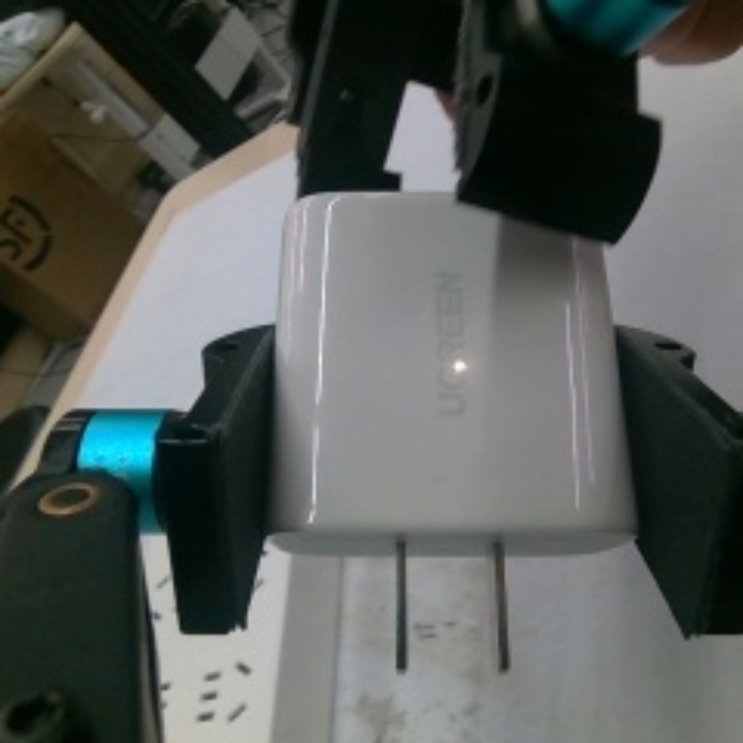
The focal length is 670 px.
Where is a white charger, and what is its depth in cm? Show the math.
Position in the image: (450, 444)
Endpoints: (277, 374), (617, 374)
Size in the image = 617 − 277 = 340 px
Actual size ≈ 4.3 cm
Distance from the camera = focal length × actual size / size in the image = 670 × 4.3 / 340 = 8.5 cm
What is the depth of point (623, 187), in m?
0.096
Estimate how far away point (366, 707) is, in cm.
22.3
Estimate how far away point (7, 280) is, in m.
2.497
